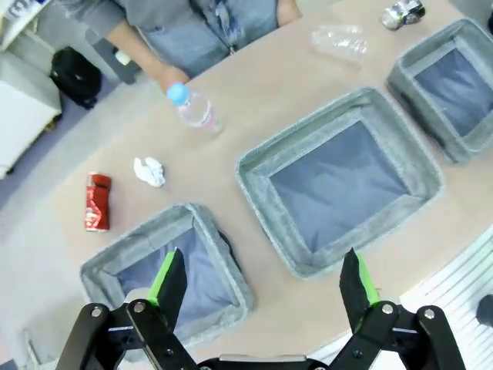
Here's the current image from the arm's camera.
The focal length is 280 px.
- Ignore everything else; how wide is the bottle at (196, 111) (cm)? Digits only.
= 5.4
